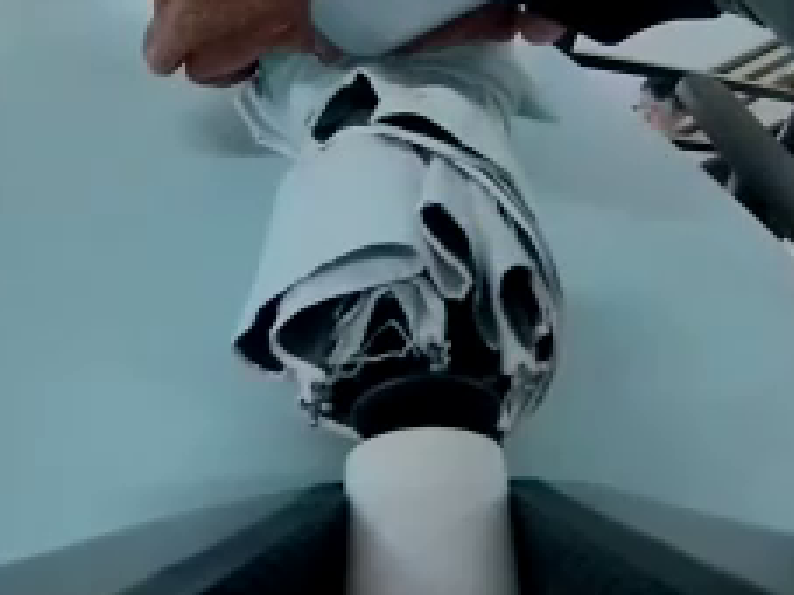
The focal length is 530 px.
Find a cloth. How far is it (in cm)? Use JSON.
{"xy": [407, 260], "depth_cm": 10.1}
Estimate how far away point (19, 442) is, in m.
0.10
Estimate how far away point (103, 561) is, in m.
0.10
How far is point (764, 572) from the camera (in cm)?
11.8
